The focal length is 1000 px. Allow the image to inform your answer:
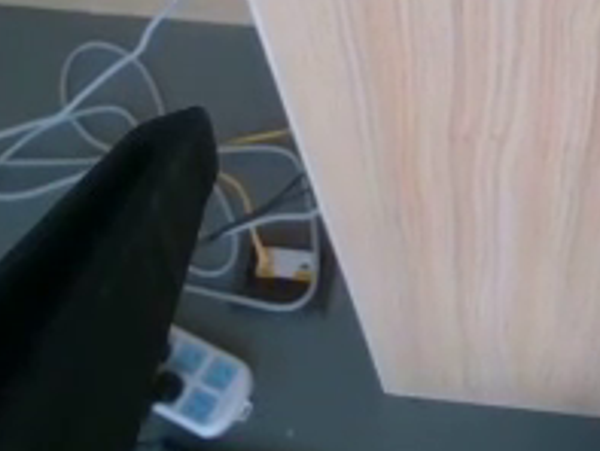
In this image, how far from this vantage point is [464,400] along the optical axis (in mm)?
988

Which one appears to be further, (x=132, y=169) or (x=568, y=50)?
(x=568, y=50)

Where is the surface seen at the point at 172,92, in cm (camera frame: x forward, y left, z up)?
(122.8, 13.8, 15.2)

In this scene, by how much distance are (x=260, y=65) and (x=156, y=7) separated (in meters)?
0.144

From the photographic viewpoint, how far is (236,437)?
1.071 meters

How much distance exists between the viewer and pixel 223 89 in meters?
1.216

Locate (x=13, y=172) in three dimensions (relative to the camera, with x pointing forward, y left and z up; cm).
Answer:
(121.7, 30.0, 6.0)

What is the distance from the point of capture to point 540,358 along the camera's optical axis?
0.836 m

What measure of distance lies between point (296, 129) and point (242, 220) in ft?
1.923

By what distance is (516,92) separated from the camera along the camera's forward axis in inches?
19.11

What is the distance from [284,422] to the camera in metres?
1.068

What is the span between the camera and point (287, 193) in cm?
114.9

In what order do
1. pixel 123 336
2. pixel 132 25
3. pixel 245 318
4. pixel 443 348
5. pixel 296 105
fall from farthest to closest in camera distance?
pixel 132 25 → pixel 245 318 → pixel 443 348 → pixel 296 105 → pixel 123 336

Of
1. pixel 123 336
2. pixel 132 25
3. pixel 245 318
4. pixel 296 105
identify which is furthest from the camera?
pixel 132 25

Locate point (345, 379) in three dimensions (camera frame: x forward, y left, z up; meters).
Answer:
(1.072, -0.051, -0.157)

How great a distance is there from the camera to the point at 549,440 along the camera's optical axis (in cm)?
101.4

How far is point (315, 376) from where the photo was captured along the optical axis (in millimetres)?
1079

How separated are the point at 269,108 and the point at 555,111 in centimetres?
72.5

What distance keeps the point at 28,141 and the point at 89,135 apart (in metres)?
0.064

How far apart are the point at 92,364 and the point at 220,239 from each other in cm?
105.1

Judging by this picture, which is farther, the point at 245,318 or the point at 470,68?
the point at 245,318

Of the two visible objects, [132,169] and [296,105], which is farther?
[296,105]

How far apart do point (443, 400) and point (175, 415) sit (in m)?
0.263
